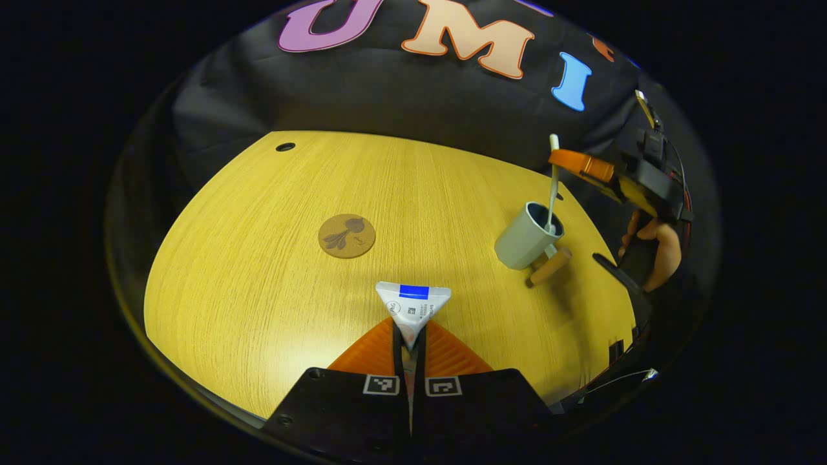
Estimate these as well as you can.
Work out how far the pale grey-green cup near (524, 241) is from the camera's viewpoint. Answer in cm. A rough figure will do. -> It's 28 cm away.
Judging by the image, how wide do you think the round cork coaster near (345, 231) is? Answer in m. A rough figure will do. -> About 0.09 m.
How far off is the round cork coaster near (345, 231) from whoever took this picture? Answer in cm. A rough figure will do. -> It's roughly 31 cm from the lens.
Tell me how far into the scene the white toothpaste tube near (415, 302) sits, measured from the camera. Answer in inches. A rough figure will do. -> About 5 in from the camera.
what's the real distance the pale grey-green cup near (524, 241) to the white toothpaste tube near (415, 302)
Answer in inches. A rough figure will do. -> My estimate is 9 in.
